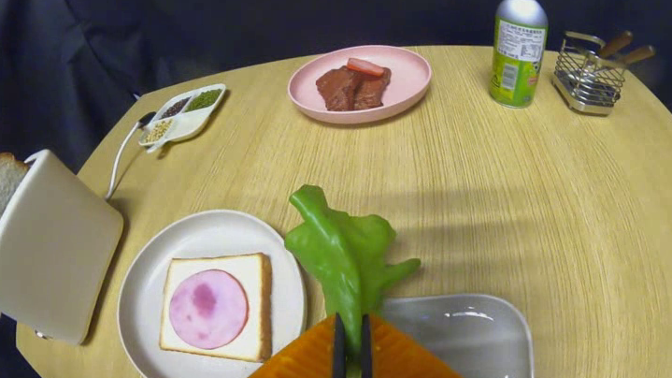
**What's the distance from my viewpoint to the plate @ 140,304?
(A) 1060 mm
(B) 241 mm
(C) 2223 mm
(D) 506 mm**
(B)

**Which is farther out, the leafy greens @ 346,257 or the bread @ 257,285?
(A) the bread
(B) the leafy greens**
(A)

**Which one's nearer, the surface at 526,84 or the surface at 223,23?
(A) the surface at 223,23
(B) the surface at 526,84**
(B)

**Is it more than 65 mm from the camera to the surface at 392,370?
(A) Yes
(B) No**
(A)

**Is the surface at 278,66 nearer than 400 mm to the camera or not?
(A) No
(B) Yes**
(A)

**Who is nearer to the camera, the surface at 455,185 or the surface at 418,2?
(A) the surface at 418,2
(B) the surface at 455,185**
(B)

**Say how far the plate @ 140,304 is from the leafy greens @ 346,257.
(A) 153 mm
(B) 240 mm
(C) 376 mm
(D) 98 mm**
(B)

